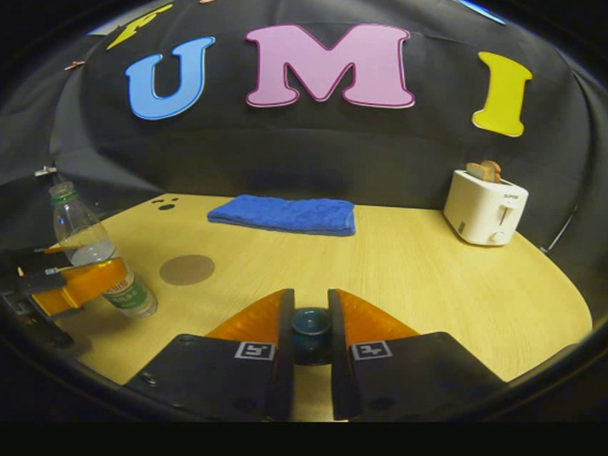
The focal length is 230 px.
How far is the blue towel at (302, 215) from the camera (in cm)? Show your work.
True span: about 36.0 cm
Opposite edges: (212, 210), (354, 218)
Span in the image = sqrt((354 - 212)^2 + (218 - 210)^2) = 142 px
Distance from the camera = focal length * true span / span in the image = 230 * 36.0 / 142 = 58.3 cm
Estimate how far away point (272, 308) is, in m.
0.11
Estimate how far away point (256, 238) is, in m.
0.48
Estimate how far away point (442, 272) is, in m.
0.35
